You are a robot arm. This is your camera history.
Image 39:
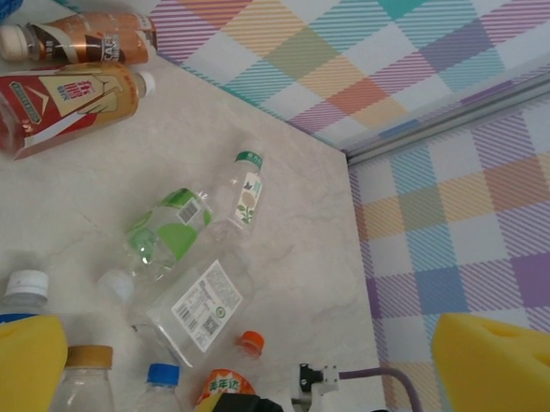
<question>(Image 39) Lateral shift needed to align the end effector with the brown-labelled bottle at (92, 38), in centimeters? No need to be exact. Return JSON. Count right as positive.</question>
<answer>{"right_cm": -16}</answer>
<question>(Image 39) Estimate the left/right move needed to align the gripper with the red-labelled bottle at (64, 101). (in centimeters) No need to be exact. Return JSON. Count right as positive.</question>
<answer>{"right_cm": -16}</answer>
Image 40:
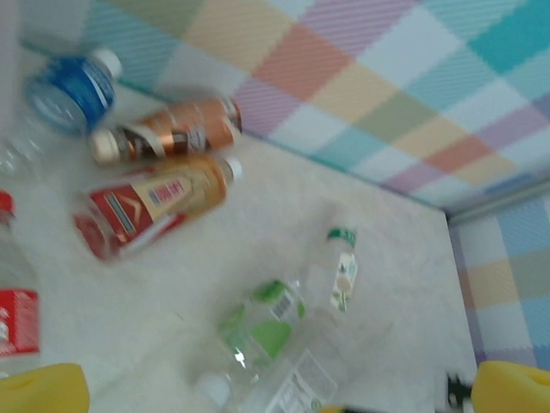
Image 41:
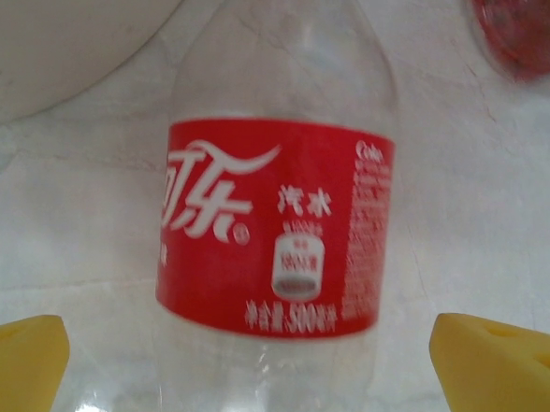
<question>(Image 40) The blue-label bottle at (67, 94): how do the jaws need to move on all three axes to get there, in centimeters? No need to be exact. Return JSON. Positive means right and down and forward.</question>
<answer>{"right_cm": -18, "down_cm": -4, "forward_cm": 28}</answer>
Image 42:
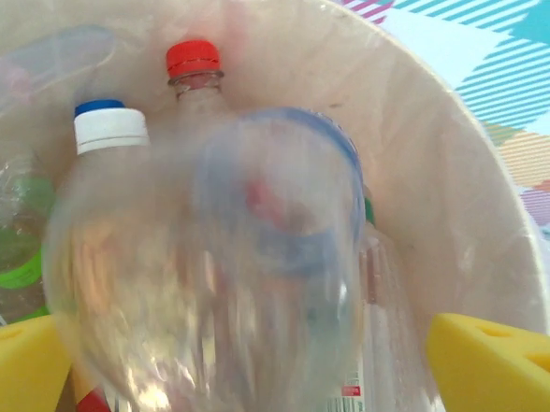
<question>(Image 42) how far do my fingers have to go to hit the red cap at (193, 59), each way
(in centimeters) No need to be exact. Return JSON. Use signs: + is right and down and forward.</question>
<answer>{"right_cm": -3, "down_cm": -5, "forward_cm": 15}</answer>
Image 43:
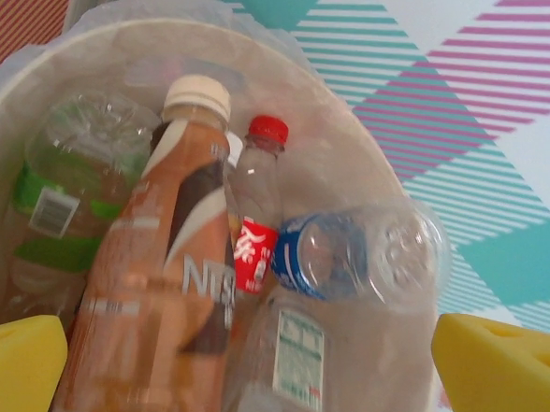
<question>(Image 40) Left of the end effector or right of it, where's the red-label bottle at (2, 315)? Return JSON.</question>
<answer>{"result": "left"}</answer>
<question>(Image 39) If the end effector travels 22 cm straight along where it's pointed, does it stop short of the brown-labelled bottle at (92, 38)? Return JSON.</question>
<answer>{"result": true}</answer>
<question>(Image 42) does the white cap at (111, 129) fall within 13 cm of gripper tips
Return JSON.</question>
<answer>{"result": true}</answer>
